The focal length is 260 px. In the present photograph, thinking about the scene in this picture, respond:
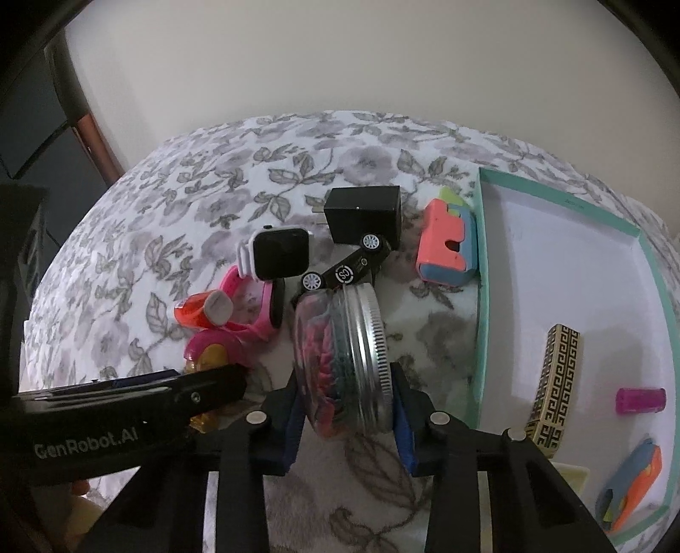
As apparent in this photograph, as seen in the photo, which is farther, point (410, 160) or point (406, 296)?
point (410, 160)

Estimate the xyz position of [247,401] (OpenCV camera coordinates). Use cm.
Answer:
(-6.0, 6.3, 14.5)

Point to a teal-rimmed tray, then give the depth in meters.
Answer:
(485, 298), 0.132 meters

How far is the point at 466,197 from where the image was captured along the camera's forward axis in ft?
0.717

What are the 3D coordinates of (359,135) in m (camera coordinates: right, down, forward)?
(0.021, -0.226, 0.311)

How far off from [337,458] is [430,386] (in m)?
0.066

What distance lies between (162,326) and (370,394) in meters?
0.192

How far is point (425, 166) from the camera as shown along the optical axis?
0.805 feet

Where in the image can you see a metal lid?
(372,358)

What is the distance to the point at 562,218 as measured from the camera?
0.189m

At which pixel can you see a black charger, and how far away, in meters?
[361, 213], 0.169 meters

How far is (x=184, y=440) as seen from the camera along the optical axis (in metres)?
0.061

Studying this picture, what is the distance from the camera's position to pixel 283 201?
24.4 cm

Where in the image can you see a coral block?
(446, 255)

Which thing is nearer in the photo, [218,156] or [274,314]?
[274,314]

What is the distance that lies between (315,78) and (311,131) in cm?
15.4

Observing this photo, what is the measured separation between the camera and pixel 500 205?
0.670 feet

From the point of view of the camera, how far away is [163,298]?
200 mm

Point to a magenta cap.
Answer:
[640, 400]

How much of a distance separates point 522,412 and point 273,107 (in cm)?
62.8

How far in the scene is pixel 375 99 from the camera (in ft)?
1.162

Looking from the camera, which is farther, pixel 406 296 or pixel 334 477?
pixel 406 296

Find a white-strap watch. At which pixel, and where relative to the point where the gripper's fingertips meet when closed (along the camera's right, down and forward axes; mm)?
[279, 253], offset (-42, -65, 30)
